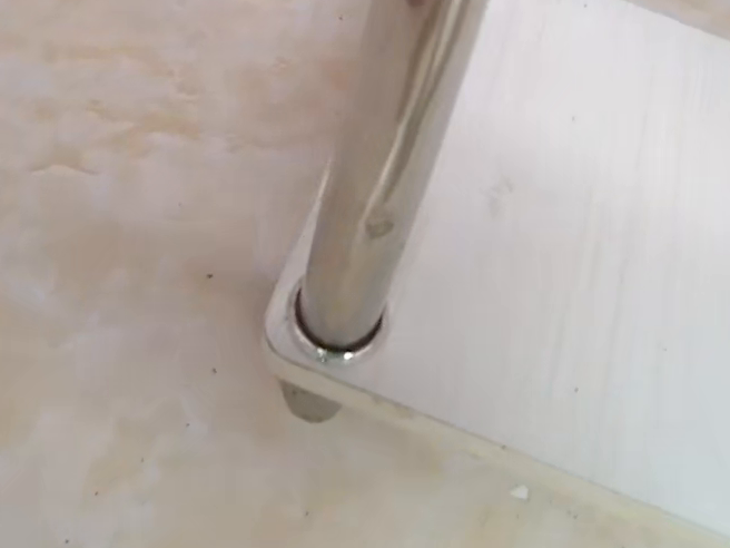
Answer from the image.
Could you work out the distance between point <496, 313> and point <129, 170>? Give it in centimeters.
16.8cm
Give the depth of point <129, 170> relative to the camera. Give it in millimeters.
316mm
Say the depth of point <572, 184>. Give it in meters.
0.270m
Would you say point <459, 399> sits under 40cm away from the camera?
yes
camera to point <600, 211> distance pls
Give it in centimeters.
26.7cm
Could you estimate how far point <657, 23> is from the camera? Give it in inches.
12.4in
